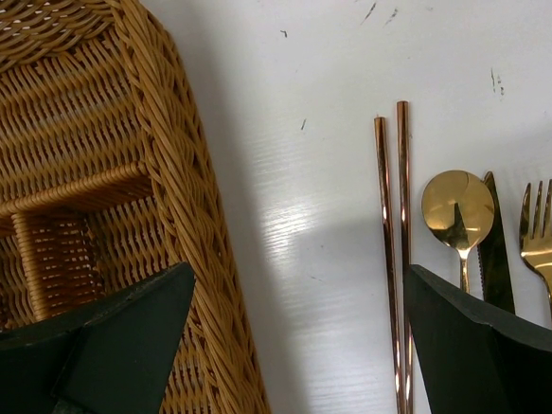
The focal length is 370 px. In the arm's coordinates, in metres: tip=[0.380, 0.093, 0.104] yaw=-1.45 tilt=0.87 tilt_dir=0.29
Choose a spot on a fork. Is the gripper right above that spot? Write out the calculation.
Fork: pixel (542, 245)
Spot straight below the gripper: (330, 253)
Gap right in the image ≈ 0.123 m
Gap up in the image ≈ 0.006 m
Image right, in the arm's axes = (cos(yaw), sin(yaw)) = (cos(-1.45), sin(-1.45)) = (0.121, -0.993)
Image up, in the arm's axes = (-sin(yaw), cos(yaw)) = (0.993, 0.121)
Move = gap right × image right + gap up × image up = 0.123 × (0.121, -0.993) + 0.006 × (0.993, 0.121) = (0.021, -0.121) m
Target = tip + move = (0.380, 0.093) + (0.021, -0.121) = (0.401, -0.028) m
Length of the move = √(0.021² + (-0.121)²) = 0.123 m
Lined up (within 0.02 m)? 0.123 ≥ 0.02, so no
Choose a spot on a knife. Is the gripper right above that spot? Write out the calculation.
Knife: pixel (497, 291)
Spot straight below the gripper: (330, 253)
Gap right in the image ≈ 0.100 m
Gap up in the image ≈ -0.021 m
Image right, in the arm's axes = (cos(yaw), sin(yaw)) = (cos(-1.45), sin(-1.45)) = (0.121, -0.993)
Image up, in the arm's axes = (-sin(yaw), cos(yaw)) = (0.993, 0.121)
Move = gap right × image right + gap up × image up = 0.100 × (0.121, -0.993) + (-0.021) × (0.993, 0.121) = (-0.009, -0.102) m
Target = tip + move = (0.380, 0.093) + (-0.009, -0.102) = (0.371, -0.009) m
Length of the move = √((-0.009)² + (-0.102)²) = 0.102 m
Lined up (within 0.02 m)? 0.102 ≥ 0.02, so no
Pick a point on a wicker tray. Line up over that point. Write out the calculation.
Wicker tray: pixel (110, 199)
Spot straight below the gripper: (330, 253)
Gap right in the image ≈ -0.135 m
Gap up in the image ≈ 0.034 m
Image right, in the arm's axes = (cos(yaw), sin(yaw)) = (cos(-1.45), sin(-1.45)) = (0.121, -0.993)
Image up, in the arm's axes = (-sin(yaw), cos(yaw)) = (0.993, 0.121)
Move = gap right × image right + gap up × image up = -0.135 × (0.121, -0.993) + 0.034 × (0.993, 0.121) = (0.017, 0.138) m
Target = tip + move = (0.380, 0.093) + (0.017, 0.138) = (0.397, 0.231) m
Length of the move = √(0.017² + 0.138²) = 0.139 m
Lined up already (within 0.02 m)? 0.139 ≥ 0.02, so no
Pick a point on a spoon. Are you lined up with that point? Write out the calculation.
Spoon: pixel (457, 204)
Spot straight below the gripper: (330, 253)
Gap right in the image ≈ 0.076 m
Gap up in the image ≈ 0.030 m
Image right, in the arm's axes = (cos(yaw), sin(yaw)) = (cos(-1.45), sin(-1.45)) = (0.121, -0.993)
Image up, in the arm's axes = (-sin(yaw), cos(yaw)) = (0.993, 0.121)
Move = gap right × image right + gap up × image up = 0.076 × (0.121, -0.993) + 0.030 × (0.993, 0.121) = (0.039, -0.072) m
Target = tip + move = (0.380, 0.093) + (0.039, -0.072) = (0.419, 0.021) m
Length of the move = √(0.039² + (-0.072)²) = 0.082 m
Lined up (within 0.02 m)? 0.082 ≥ 0.02, so no
